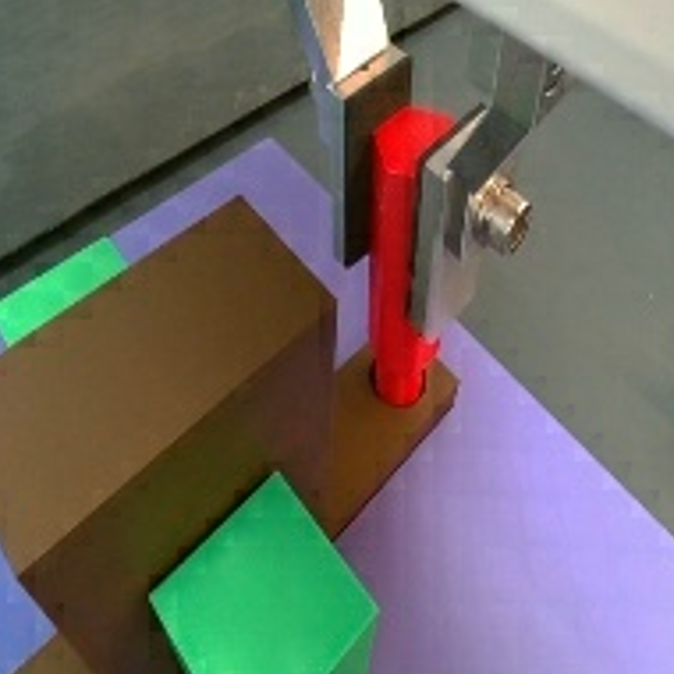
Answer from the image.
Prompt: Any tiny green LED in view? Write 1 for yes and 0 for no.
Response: 0

Prompt: Please report the distance between the lens and the spot at (321, 349). Measure in meters. Roughly is fine.
Response: 0.11 m

Prompt: Is the spot at (264, 207) nearer to the camera than the spot at (161, 193), or the other way round?
Response: the spot at (264, 207)

Prompt: Give a pixel on the purple board, and its distance along the optical axis in meters. Not visible? Then just say "None".
Response: (565, 597), 0.16 m

Prompt: Locate a brown bar with one point. Not visible? Then just say "None".
Response: (154, 420)

